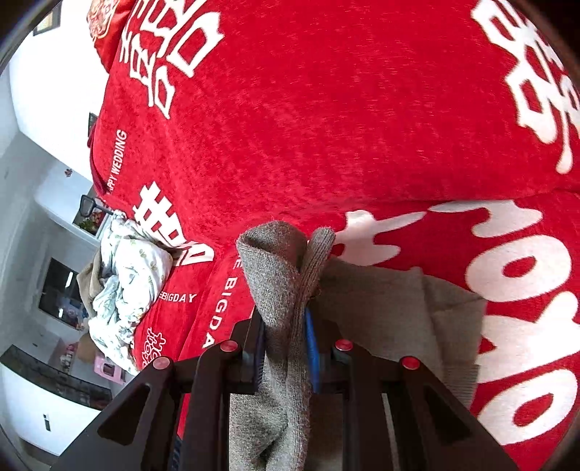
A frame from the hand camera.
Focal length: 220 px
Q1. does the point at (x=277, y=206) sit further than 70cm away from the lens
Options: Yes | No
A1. No

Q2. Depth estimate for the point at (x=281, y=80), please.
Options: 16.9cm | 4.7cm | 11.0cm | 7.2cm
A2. 16.9cm

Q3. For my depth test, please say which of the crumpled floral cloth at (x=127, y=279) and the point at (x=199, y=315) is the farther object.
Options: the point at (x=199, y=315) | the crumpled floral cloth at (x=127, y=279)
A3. the crumpled floral cloth at (x=127, y=279)

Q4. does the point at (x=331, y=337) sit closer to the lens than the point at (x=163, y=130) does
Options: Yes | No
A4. Yes

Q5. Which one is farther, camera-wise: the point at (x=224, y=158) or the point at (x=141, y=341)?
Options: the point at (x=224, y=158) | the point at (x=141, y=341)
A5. the point at (x=141, y=341)

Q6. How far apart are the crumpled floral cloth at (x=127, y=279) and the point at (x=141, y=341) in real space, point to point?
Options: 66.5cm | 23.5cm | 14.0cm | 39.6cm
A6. 23.5cm

